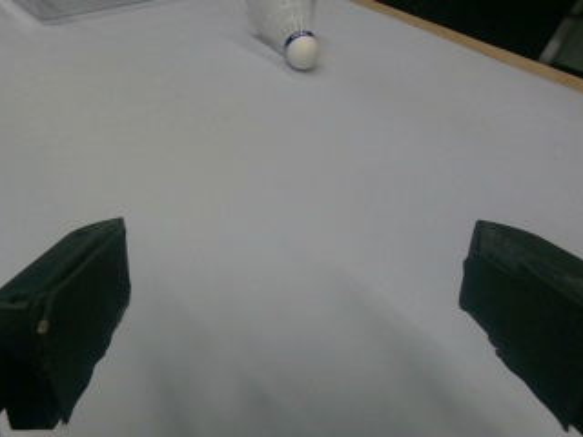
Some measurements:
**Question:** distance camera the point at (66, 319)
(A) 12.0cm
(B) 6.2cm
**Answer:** (B) 6.2cm

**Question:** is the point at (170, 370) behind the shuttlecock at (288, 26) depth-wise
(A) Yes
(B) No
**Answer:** (B) No

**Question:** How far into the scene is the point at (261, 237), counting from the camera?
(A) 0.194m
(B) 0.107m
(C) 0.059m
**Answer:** (A) 0.194m

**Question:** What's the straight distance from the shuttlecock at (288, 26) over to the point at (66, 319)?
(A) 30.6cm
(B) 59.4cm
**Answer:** (A) 30.6cm

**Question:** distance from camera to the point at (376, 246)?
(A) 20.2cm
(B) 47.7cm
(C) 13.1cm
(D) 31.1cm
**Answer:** (A) 20.2cm

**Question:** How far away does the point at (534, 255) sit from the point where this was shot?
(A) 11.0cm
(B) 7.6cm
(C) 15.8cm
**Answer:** (B) 7.6cm

